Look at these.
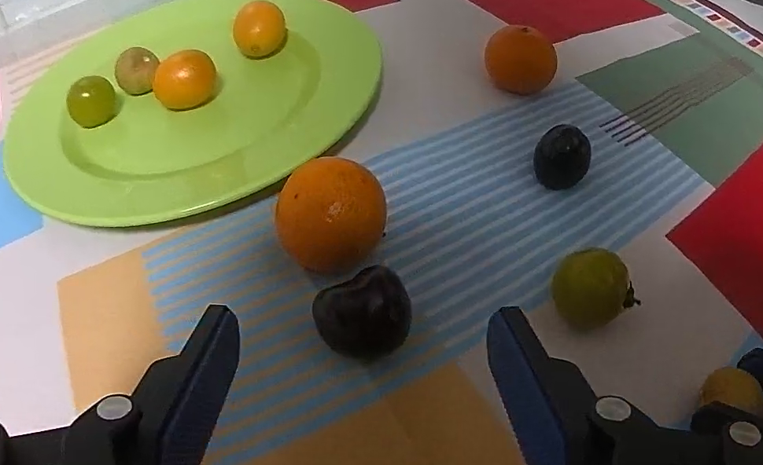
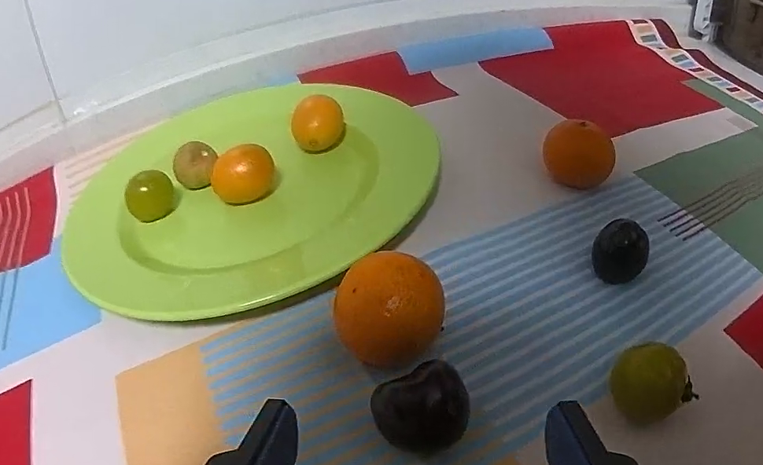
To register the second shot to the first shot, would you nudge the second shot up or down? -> up
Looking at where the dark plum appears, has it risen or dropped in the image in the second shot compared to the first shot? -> dropped
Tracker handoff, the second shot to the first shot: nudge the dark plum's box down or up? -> up
